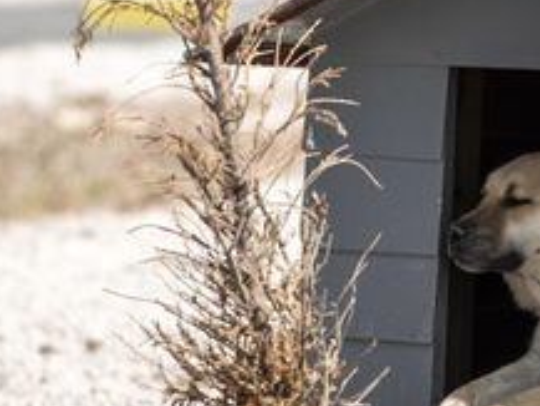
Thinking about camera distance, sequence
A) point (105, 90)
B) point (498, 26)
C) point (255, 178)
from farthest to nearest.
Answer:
1. point (105, 90)
2. point (498, 26)
3. point (255, 178)

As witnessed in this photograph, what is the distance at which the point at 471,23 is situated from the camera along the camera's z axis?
42.4ft

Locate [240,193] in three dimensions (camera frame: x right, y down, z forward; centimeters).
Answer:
(-7, -2, 1090)

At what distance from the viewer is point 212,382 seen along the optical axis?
11014 mm

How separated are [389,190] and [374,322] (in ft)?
1.23

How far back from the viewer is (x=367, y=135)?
43.2 feet

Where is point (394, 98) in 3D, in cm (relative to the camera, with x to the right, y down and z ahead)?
(35, -29, 1310)

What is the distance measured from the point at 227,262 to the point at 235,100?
379mm

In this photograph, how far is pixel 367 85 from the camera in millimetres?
13144

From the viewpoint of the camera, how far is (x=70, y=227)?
22.2 m

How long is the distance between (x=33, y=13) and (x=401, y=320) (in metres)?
20.0

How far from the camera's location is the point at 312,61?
43.5 feet

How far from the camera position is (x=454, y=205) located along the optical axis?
1426 cm

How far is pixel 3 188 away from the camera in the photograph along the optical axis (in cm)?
2429

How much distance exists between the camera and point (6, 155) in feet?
84.4

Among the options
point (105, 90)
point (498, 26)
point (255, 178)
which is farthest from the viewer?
point (105, 90)

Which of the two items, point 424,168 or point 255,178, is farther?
point 424,168

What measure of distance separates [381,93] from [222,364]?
7.69 ft

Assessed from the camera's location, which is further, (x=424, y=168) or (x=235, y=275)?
(x=424, y=168)

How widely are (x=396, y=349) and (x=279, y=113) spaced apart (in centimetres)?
1174

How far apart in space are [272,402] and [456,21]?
2351 mm

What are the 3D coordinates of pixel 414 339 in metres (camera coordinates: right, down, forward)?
(0.40, 0.38, 13.10)

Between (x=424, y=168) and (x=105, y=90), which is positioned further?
(x=105, y=90)
